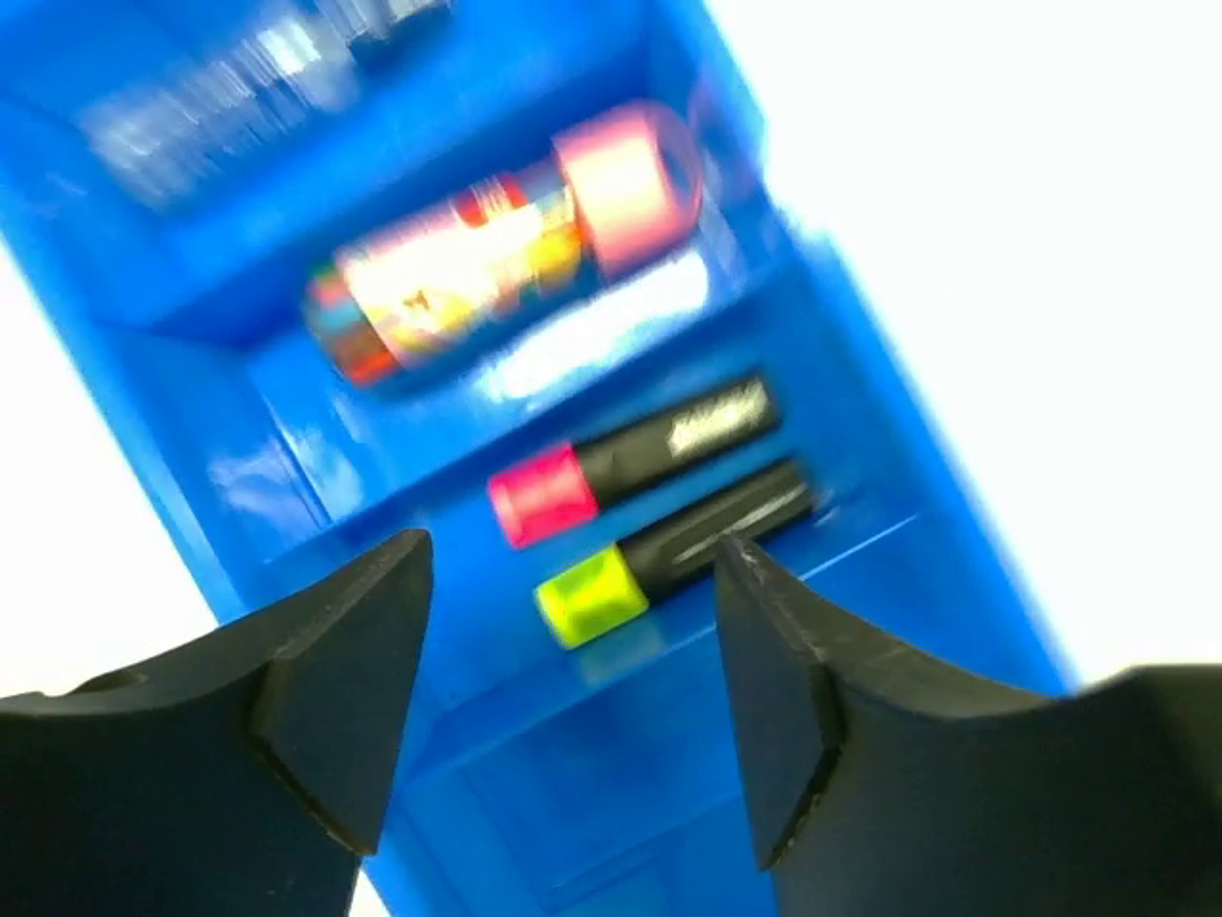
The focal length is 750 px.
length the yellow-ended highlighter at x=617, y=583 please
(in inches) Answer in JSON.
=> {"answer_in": 4.2}
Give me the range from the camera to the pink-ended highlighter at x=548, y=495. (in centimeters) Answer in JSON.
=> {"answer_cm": 26.8}
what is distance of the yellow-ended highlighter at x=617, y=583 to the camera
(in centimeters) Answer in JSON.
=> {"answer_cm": 26.8}
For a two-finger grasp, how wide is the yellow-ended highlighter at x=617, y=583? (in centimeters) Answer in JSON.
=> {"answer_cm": 2.4}
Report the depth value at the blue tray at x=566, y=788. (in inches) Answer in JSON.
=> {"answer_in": 11.5}
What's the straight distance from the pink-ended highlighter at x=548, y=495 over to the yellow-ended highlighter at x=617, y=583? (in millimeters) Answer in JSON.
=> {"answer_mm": 40}
